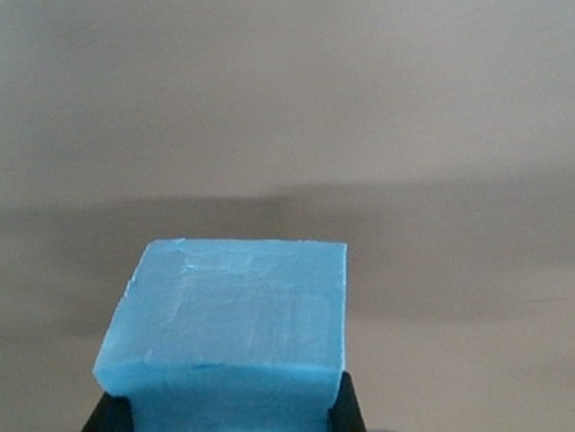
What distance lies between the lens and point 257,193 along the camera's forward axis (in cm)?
23.3

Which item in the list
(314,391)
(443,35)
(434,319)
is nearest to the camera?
(314,391)

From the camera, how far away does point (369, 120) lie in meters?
0.21

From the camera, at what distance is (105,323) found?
0.27 metres

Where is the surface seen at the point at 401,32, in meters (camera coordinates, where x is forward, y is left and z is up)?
(0.199, -0.039, 0.063)

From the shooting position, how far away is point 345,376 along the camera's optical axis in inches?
6.21

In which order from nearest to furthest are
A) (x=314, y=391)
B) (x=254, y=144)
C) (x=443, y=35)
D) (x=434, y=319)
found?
(x=314, y=391), (x=443, y=35), (x=254, y=144), (x=434, y=319)

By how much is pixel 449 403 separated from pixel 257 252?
0.15 metres

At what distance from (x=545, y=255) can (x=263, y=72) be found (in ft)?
0.43

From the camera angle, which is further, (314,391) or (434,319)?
(434,319)

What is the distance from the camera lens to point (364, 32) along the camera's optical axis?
0.20m

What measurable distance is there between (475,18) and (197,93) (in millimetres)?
100

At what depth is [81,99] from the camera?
0.717 ft

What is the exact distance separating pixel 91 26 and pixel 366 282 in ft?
0.48

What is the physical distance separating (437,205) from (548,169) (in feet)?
0.14

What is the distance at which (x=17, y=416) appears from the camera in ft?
0.99

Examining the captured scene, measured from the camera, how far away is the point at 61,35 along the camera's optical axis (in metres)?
0.21

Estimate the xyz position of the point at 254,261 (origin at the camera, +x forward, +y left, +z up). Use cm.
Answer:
(16.8, 1.0, -1.3)

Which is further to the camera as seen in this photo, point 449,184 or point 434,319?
point 434,319

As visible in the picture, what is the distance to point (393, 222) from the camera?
9.22 inches

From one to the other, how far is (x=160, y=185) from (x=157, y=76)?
0.147 ft

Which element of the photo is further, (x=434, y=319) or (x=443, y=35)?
(x=434, y=319)

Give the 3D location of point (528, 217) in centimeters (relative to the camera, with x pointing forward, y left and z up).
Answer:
(22.9, -9.3, 0.0)
